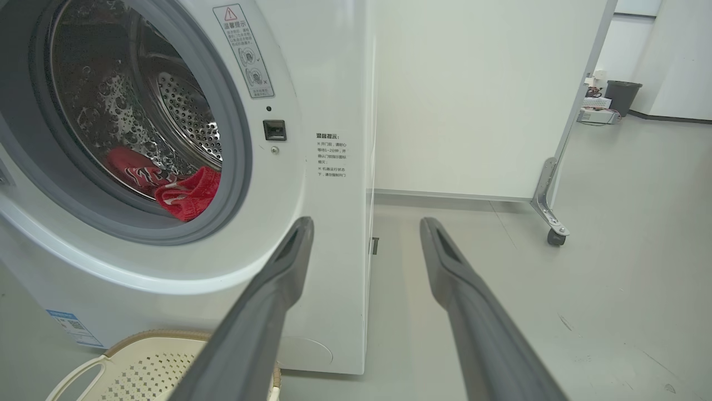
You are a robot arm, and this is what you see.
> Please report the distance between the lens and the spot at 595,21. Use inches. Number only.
24.6
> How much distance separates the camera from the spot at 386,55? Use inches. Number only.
28.7
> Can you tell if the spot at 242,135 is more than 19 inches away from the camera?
no
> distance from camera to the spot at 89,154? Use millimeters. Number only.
390
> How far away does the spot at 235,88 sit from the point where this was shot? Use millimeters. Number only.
253
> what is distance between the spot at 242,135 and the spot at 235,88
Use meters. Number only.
0.045
